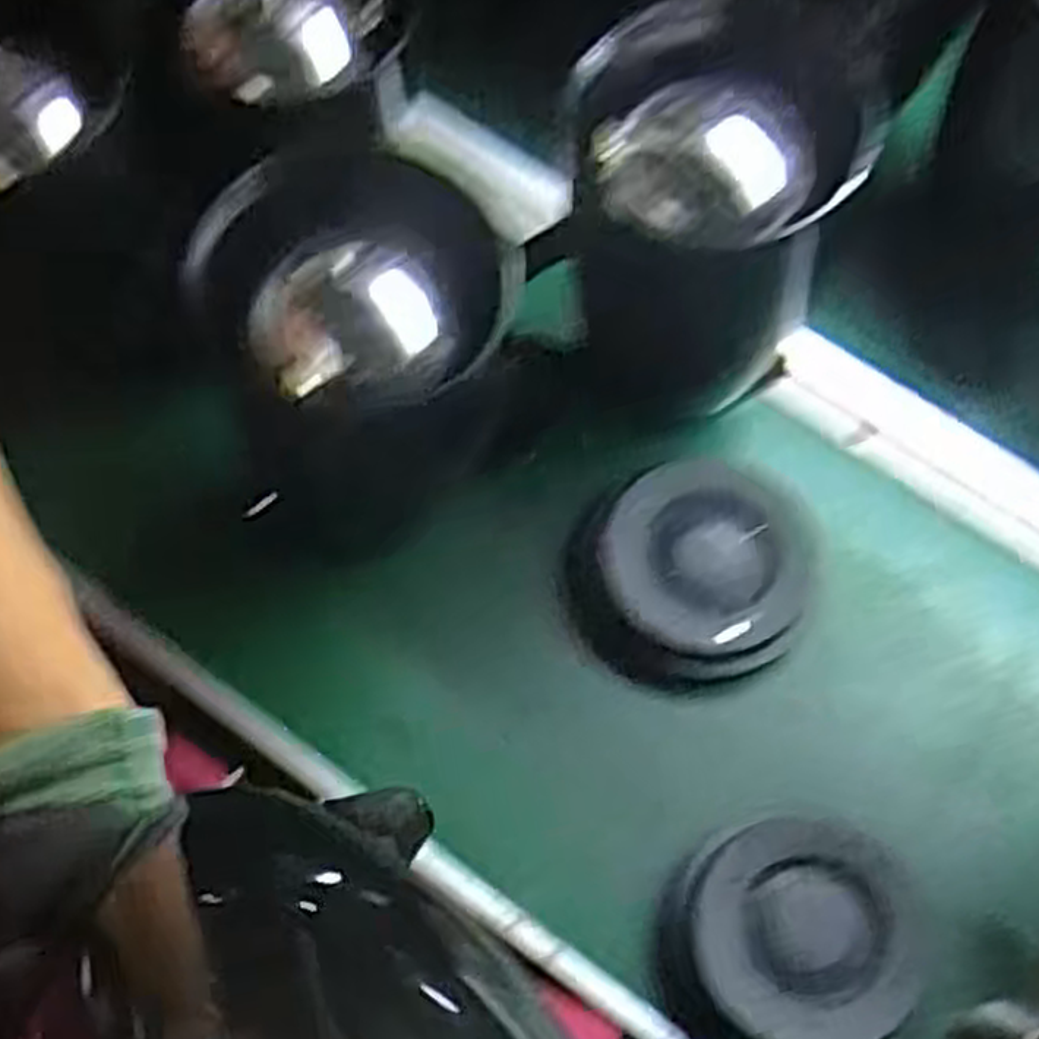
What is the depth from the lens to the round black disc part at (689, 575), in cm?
60.6
